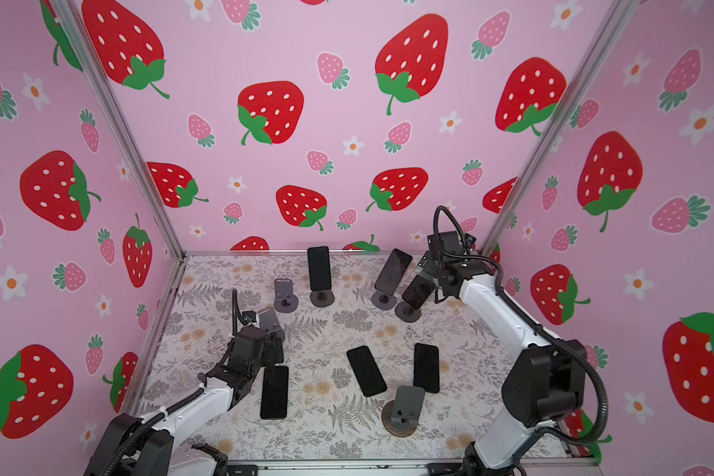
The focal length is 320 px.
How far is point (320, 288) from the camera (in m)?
1.047
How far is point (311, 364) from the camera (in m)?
0.952
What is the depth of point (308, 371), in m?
0.934
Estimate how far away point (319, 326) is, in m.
1.028
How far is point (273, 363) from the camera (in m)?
0.811
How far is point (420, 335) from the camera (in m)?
1.014
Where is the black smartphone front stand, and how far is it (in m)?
(370, 379), 0.904 m
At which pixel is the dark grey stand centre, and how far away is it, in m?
(321, 298), 1.100 m
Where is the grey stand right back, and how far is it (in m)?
(380, 299), 1.100 m
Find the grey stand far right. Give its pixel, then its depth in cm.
(404, 310), 107.0 cm
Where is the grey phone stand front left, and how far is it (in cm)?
(269, 317), 95.1 cm
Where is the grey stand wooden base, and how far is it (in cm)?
(400, 416), 79.4 cm
